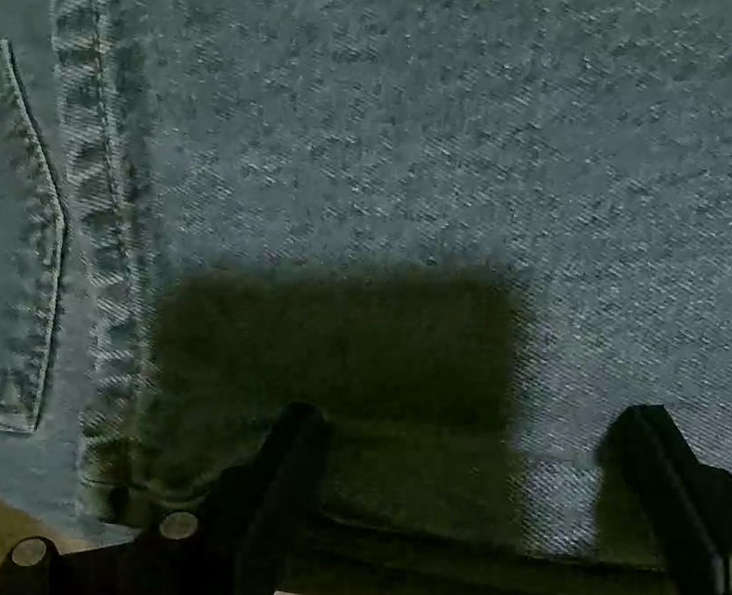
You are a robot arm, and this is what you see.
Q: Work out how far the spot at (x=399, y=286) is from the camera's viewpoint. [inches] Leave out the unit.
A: 4.4
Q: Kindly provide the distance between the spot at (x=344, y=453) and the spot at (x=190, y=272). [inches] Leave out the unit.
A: 2.1
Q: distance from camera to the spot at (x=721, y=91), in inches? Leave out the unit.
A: 3.6
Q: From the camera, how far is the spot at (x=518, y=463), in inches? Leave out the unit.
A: 4.2
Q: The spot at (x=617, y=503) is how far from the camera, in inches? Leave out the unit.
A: 4.0
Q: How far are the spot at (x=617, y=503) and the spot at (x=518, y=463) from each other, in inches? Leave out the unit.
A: 0.9
